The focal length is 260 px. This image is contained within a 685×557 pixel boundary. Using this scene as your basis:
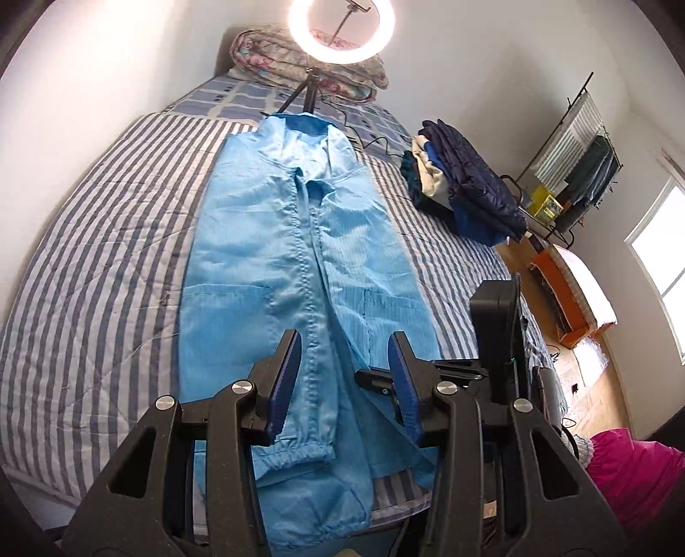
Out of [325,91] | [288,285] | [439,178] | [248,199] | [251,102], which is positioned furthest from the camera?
[325,91]

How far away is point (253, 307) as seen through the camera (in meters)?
0.260

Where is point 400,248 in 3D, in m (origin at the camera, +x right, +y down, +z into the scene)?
(0.096, -0.038, 0.432)

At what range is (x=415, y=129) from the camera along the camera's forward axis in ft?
5.504

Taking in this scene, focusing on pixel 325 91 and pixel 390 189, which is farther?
pixel 325 91

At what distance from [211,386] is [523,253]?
2119 mm

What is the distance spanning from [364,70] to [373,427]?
124.7cm

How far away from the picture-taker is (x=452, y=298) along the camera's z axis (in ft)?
1.390

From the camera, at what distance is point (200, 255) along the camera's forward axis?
0.871 ft

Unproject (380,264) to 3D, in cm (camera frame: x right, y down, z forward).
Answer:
(5.6, -1.0, 39.6)

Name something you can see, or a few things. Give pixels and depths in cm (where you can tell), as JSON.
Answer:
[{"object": "blue coat", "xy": [274, 257], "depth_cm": 31.6}, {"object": "striped bed", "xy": [99, 266]}]

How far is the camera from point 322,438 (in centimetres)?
19.2

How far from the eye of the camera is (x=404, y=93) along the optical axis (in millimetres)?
1456

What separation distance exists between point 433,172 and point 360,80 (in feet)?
2.559

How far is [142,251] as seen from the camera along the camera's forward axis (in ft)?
0.808

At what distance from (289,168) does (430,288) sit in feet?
1.023

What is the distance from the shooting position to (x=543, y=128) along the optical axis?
162.5 centimetres

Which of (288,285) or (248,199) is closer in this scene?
(288,285)
